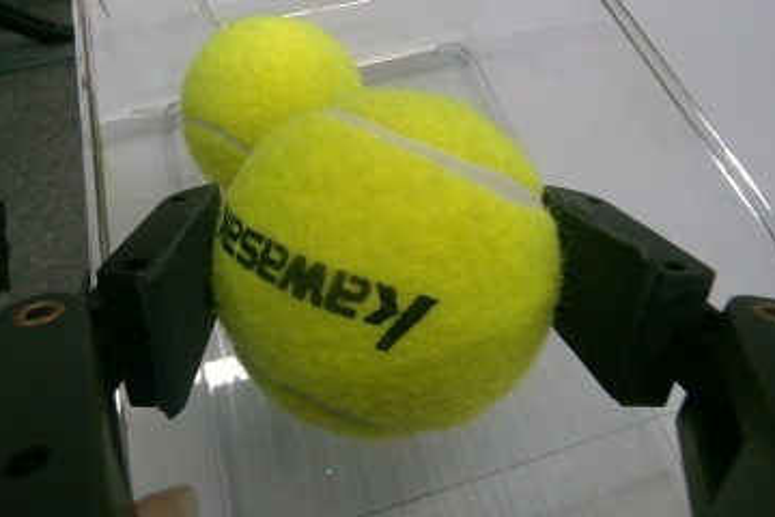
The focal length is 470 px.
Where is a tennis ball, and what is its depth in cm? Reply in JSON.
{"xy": [388, 261], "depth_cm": 7.8}
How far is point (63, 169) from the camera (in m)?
1.00
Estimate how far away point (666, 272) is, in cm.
7.4
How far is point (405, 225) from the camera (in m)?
0.08
